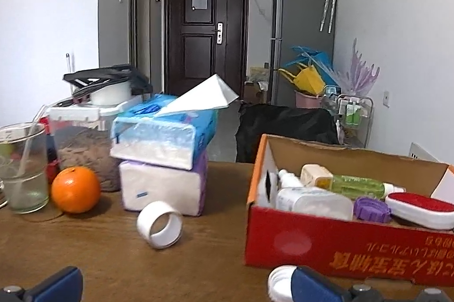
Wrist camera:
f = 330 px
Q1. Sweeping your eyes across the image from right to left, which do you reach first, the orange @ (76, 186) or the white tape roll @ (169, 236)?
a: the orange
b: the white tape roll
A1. b: the white tape roll

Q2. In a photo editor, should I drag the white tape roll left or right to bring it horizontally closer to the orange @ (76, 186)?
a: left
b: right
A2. a: left

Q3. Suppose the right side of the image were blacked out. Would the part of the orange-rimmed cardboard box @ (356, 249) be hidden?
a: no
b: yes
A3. b: yes

